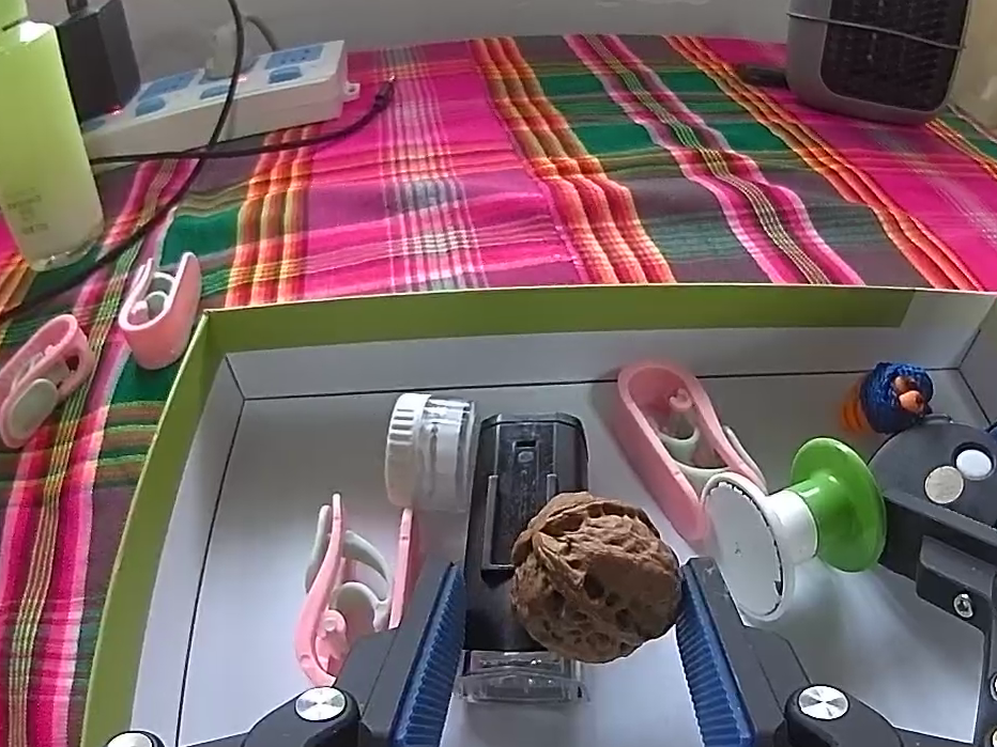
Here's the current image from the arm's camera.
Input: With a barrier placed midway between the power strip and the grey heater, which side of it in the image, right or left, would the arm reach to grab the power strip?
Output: left
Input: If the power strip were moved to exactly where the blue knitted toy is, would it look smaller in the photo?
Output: no
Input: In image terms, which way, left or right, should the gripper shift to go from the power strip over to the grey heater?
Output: right
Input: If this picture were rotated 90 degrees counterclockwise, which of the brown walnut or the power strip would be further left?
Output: the power strip
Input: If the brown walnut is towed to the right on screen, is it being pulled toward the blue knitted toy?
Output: yes
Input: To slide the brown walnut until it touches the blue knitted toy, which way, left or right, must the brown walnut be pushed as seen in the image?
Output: right
